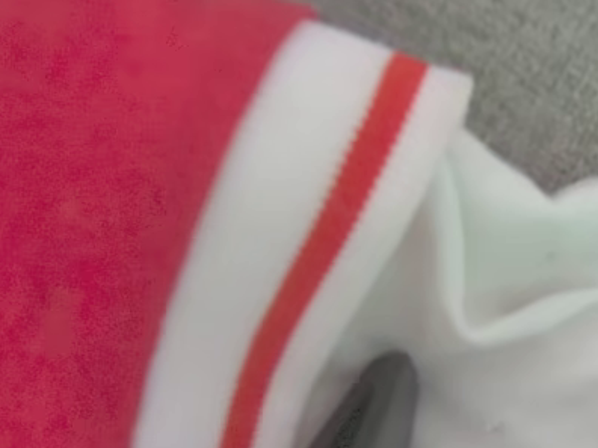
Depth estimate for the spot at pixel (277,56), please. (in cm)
Roughly 9.3 cm.
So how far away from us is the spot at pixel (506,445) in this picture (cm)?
Roughly 9.5 cm.
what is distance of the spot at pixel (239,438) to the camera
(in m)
Roughly 0.097 m.
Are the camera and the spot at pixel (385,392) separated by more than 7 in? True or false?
False.
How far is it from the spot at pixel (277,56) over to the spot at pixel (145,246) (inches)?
Roughly 1.1 in.
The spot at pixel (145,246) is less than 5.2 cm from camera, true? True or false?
False.
